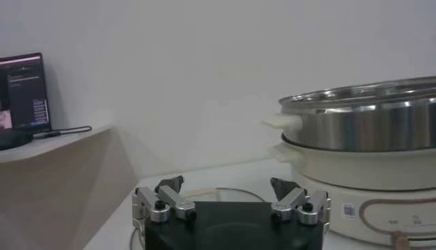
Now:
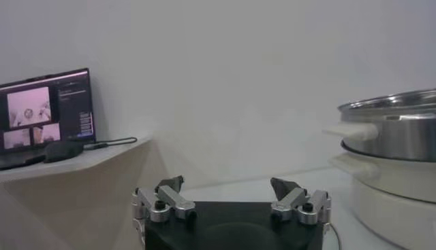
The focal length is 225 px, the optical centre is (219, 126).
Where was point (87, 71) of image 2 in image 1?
[40, 56]
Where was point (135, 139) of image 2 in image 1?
[89, 128]
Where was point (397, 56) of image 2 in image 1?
[347, 51]
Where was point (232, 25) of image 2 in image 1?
[192, 14]
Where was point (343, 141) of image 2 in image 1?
[283, 133]
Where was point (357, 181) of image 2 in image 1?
[294, 170]
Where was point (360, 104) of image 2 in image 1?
[301, 97]
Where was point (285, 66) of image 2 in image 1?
[243, 58]
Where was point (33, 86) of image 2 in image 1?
out of view
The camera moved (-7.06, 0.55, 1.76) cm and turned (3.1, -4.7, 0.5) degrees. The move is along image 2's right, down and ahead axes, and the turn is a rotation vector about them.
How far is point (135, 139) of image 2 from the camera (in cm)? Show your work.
Match in image 1: (89, 128)
Lens distortion: small
Without the rotation = (89, 128) rotated by (-3.1, 4.7, -0.5) degrees = (112, 141)
Parallax in x = 112 - 135 = -23 px
Pixels from centre = 112 - 219 = -107 px
Depth = (focal length × move right - pixels from centre × move ahead) / parallax = (225 × (-7.06) - (-107) × 1.76) / (-23) = (-1588.5 - (-188.32)) / (-23) = -1400.18 / (-23) = 60.9 cm
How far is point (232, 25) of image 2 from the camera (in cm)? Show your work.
Match in image 1: (192, 14)
Lens distortion: small
Without the rotation = (192, 14) rotated by (-3.1, 4.7, -0.5) degrees = (210, 30)
Parallax in x = 210 - 232 = -22 px
Pixels from centre = 210 - 219 = -9 px
Depth = (focal length × move right - pixels from centre × move ahead) / parallax = (225 × (-7.06) - (-9) × 1.76) / (-22) = (-1588.5 - (-15.84)) / (-22) = -1572.66 / (-22) = 71.5 cm
